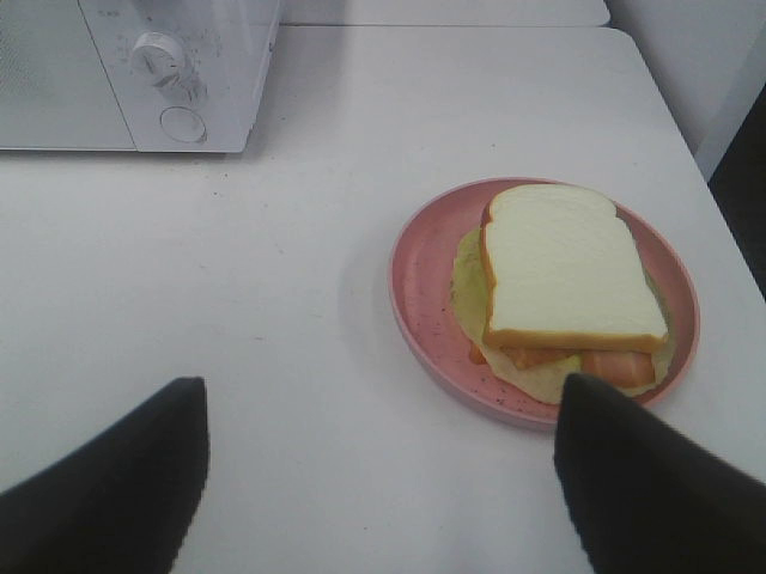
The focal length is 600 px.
In order to align with the round pink plate at pixel [418, 281], should the arm translate left or right? right
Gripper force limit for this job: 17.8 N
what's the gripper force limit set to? 17.8 N
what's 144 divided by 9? 16
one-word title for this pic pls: Sandwich
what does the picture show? A sandwich on a round pink plate sits on a white surface, with a grey panel with a knob behind it and two dark gripper fingers in the foreground.
